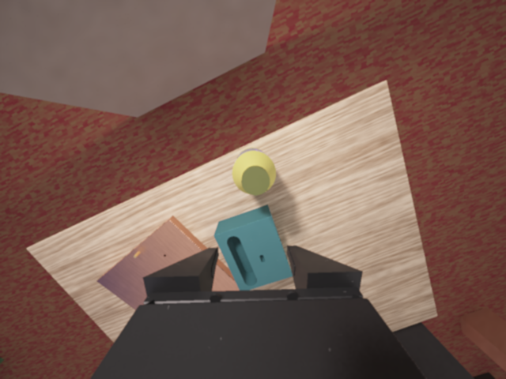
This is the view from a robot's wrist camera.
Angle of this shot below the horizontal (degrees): 74
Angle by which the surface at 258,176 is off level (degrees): 0
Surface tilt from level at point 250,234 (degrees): 0
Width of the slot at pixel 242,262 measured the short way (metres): 0.023
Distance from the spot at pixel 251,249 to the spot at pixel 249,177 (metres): 0.162
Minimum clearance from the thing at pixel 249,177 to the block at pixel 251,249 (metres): 0.054
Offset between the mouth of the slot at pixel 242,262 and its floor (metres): 0.033
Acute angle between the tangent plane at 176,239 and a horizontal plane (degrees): 0
